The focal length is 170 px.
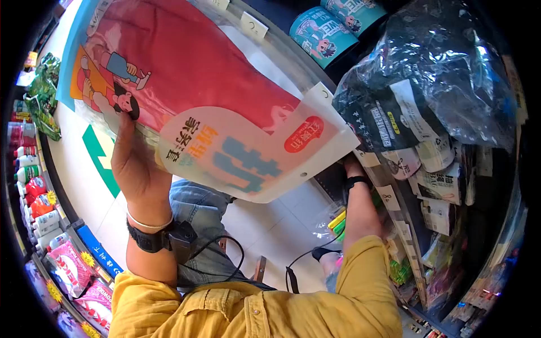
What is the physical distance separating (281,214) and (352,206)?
370 mm

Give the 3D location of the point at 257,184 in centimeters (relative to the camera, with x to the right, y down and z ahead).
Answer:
(-1.5, 2.7, 20.6)

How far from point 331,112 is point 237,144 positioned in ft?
0.32

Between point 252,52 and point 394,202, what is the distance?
0.38 meters

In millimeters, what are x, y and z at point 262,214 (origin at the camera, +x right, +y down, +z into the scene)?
(-29, 218, 687)

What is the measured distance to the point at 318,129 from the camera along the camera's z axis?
0.17 meters

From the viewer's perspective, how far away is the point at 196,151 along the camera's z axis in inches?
5.94

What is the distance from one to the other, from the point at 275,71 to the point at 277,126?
5.9 cm

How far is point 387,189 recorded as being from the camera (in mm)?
295

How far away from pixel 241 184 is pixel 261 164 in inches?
1.51

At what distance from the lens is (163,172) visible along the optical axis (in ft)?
0.52

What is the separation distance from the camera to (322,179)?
0.54 metres

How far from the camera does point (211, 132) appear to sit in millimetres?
141

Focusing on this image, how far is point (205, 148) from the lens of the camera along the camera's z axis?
15.1cm

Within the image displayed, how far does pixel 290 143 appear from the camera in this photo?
173mm

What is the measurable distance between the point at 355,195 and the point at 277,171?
0.945 ft

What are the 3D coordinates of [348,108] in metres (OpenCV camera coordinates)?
(0.098, -0.067, 0.192)

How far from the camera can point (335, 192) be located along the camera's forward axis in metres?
0.55
